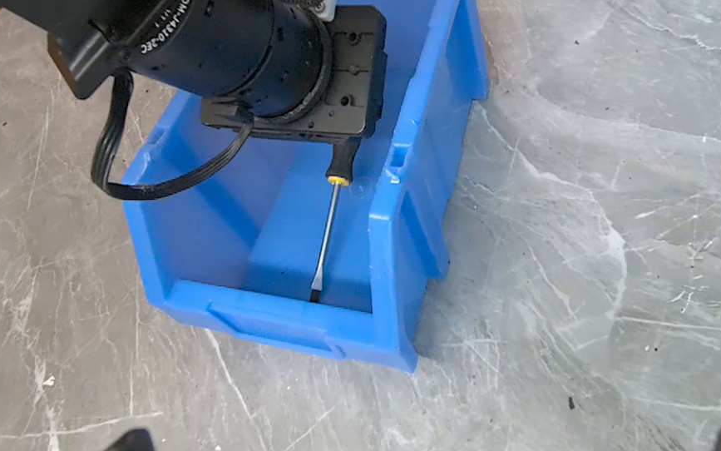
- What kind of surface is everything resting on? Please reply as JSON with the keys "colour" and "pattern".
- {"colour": "grey", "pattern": "marble-like with pale veins"}
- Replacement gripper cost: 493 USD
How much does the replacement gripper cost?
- The replacement gripper costs 493 USD.
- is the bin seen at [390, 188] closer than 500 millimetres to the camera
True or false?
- True.
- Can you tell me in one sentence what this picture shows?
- A black robotic device with a cable is positioned over an open blue bin, with a screwdriver reaching down into it, on a grey marble-patterned surface.
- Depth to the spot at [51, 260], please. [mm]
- About 466 millimetres.
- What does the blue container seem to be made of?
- Moulded plastic
